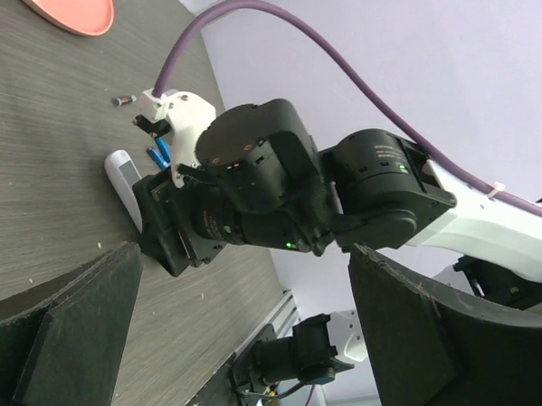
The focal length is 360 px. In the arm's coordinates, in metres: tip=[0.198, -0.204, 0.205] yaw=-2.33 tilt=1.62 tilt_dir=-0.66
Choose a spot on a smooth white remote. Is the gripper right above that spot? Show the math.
Smooth white remote: at (118, 165)
Spot straight below the gripper: left of the picture
Offset right in the picture ≈ 0.036 m
Offset up in the picture ≈ 0.205 m
Picture right, in the arm's axes = (cos(yaw), sin(yaw)) = (cos(-2.33), sin(-2.33)) = (-0.688, -0.725)
Picture up, in the arm's axes = (-sin(yaw), cos(yaw)) = (0.725, -0.688)
Move = offset right * picture right + offset up * picture up = 0.036 * (-0.688, -0.725) + 0.205 * (0.725, -0.688) = (0.124, -0.167) m
Target = tip + move = (0.198, -0.204) + (0.124, -0.167) = (0.322, -0.371) m
Length of the move = sqrt(0.124^2 + (-0.167)^2) = 0.208 m
Lined up (within 0.02 m)? 0.208 >= 0.02, so no
